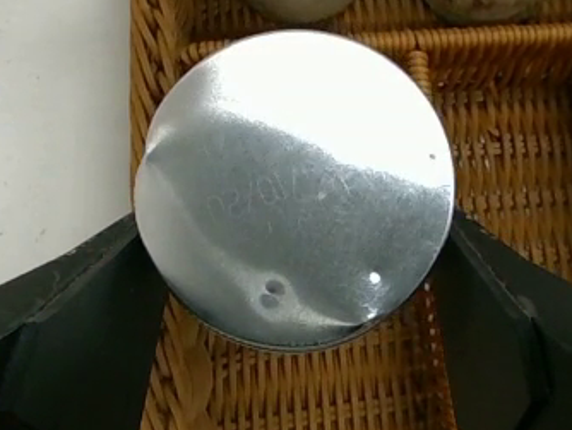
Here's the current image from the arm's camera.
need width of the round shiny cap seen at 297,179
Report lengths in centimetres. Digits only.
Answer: 5.6
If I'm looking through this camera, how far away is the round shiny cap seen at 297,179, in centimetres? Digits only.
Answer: 11.7
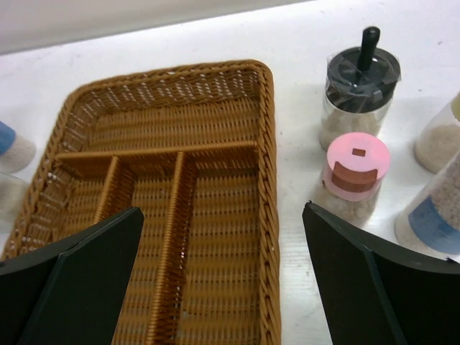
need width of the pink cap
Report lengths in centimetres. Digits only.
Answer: 4.4
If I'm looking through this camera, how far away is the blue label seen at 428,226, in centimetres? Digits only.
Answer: 21.9
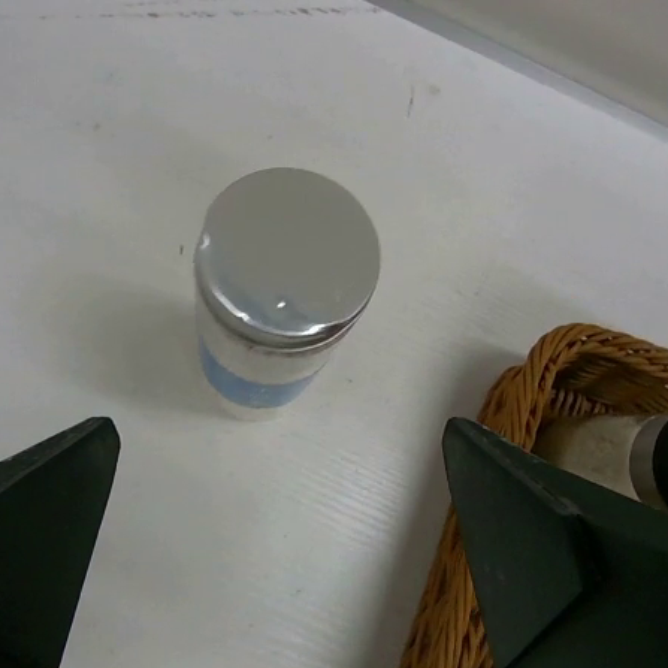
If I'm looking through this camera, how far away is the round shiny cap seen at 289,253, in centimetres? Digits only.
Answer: 17.8
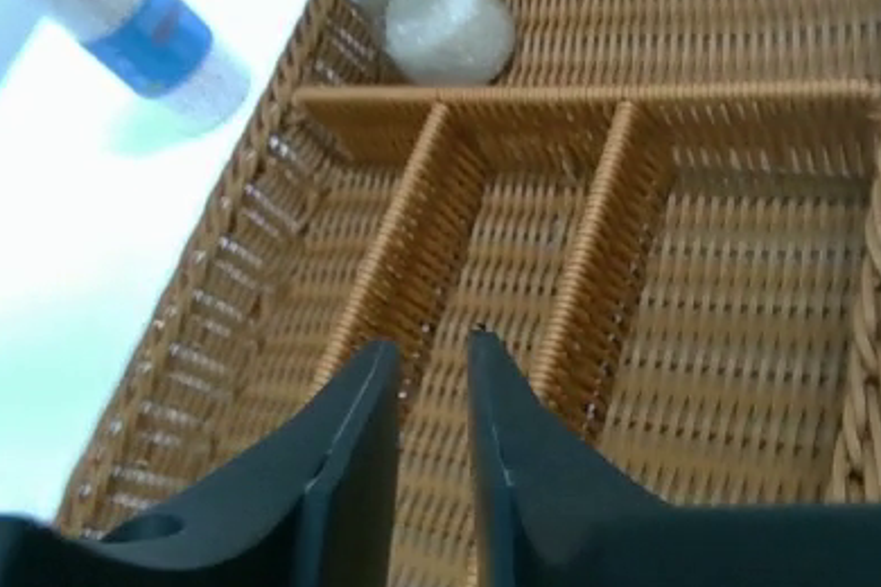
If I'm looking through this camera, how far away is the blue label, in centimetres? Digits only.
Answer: 49.1
